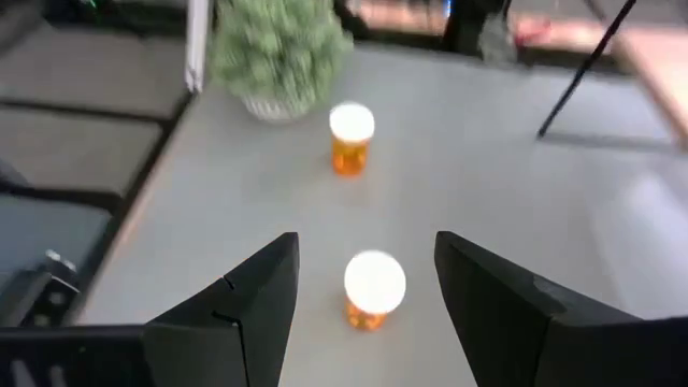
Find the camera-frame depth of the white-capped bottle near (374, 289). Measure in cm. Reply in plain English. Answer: Roughly 25.2 centimetres.
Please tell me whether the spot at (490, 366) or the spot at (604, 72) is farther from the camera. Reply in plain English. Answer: My answer is the spot at (604, 72).
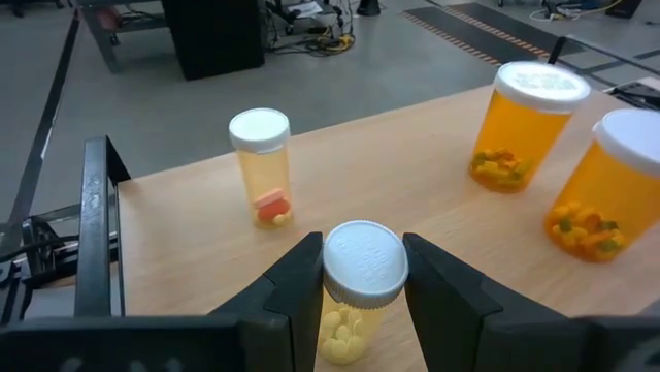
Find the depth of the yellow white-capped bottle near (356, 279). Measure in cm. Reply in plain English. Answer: Roughly 9.0 centimetres.
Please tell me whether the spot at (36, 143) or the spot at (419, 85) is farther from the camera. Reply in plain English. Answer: My answer is the spot at (419, 85).
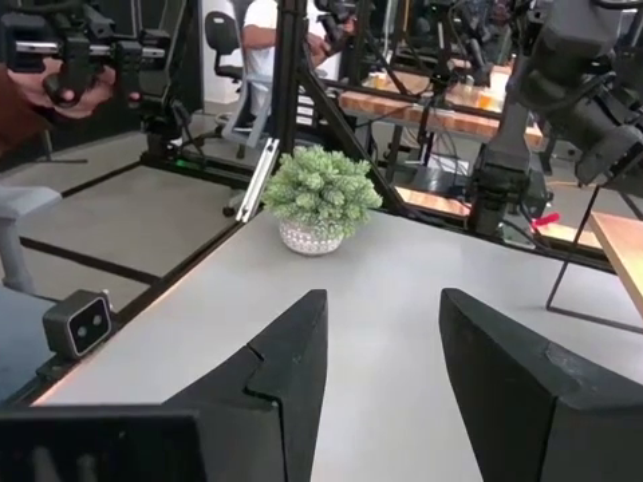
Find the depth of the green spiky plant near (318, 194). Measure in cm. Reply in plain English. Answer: Roughly 56.1 centimetres.
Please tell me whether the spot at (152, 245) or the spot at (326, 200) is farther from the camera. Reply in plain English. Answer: My answer is the spot at (152, 245).
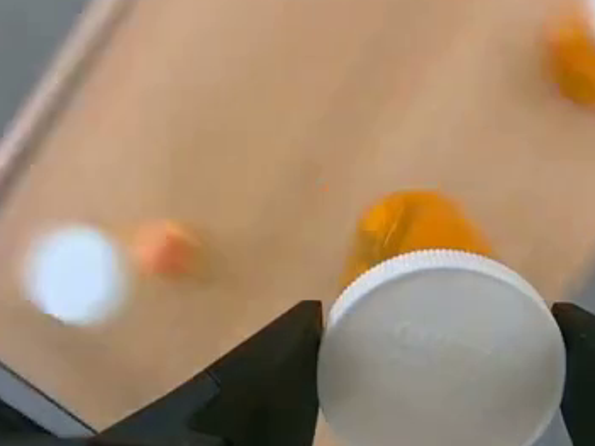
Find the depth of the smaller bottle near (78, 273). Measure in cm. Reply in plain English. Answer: Roughly 15.6 centimetres.
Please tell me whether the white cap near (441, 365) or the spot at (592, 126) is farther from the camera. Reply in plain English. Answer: My answer is the spot at (592, 126).
